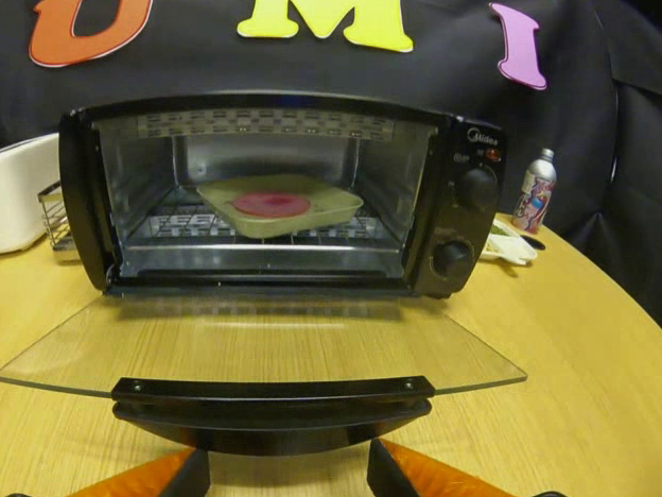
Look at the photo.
Is the spot at (431,224) or is the spot at (190,395) the farther one from the camera? Use a full sentence. Answer: Of the spot at (431,224) and the spot at (190,395), the one sitting further away is the spot at (431,224).
Say the depth of the spot at (194,458). Roughly is fine. Use a full sentence. Answer: The range from the camera to the spot at (194,458) is 11 cm.
The spot at (143,362) closer than 40 cm to the lens? Answer: yes
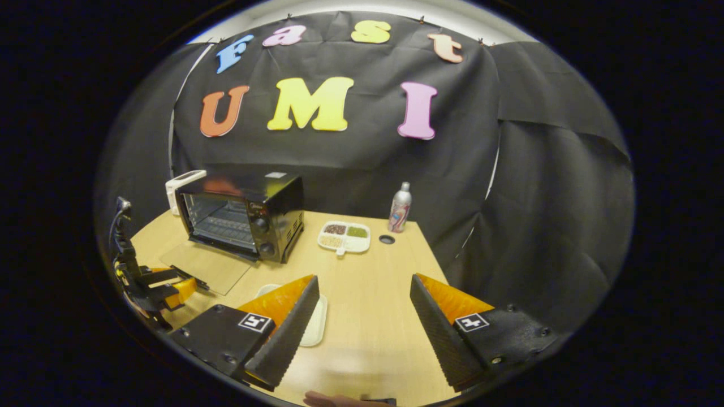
Is the spot at (479,226) or is the spot at (354,135) the farther one from the camera? Use a full sentence. Answer: Of the spot at (479,226) and the spot at (354,135), the one sitting further away is the spot at (479,226).
Say the depth of the spot at (464,218). Roughly is fine. Use a full sentence. Answer: The range from the camera to the spot at (464,218) is 83 cm.
The spot at (293,200) closer than 30 cm to the lens? Answer: no
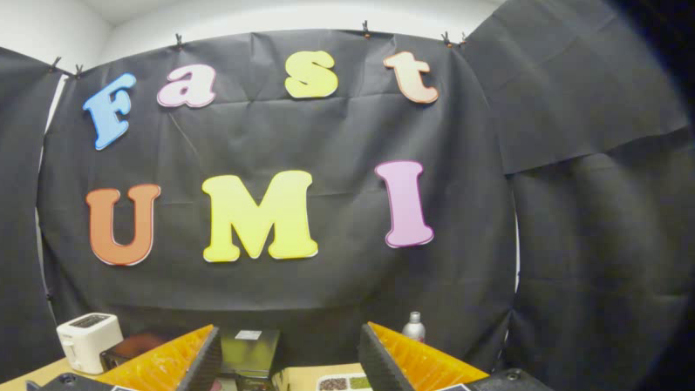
Is the spot at (197,34) or is the spot at (151,73) the farther one from the camera? Use a full sentence. Answer: Of the spot at (197,34) and the spot at (151,73), the one sitting further away is the spot at (197,34).
Say the depth of the spot at (262,135). Roughly is fine. Use a full sentence. Answer: The range from the camera to the spot at (262,135) is 88 cm.
The spot at (297,193) closer than 40 cm to the lens? Answer: no
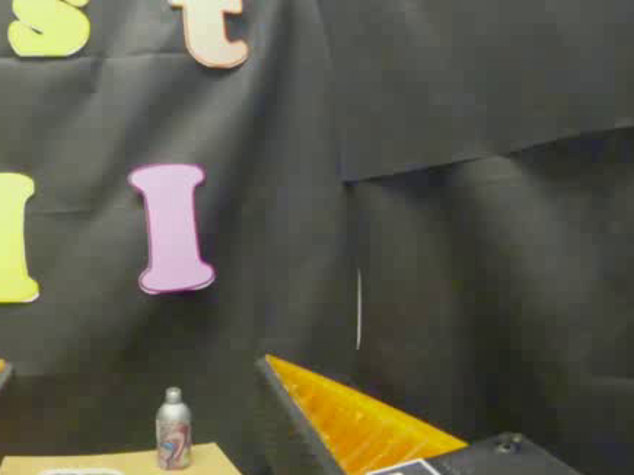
Is the spot at (102,73) or is the spot at (368,271) the farther one from the camera? Use a full sentence. Answer: Of the spot at (102,73) and the spot at (368,271), the one sitting further away is the spot at (368,271).
Say the depth of the spot at (107,91). Roughly is fine. Use a full sentence. Answer: The range from the camera to the spot at (107,91) is 90 cm.
The spot at (126,446) closer than 59 cm to the lens? Answer: no
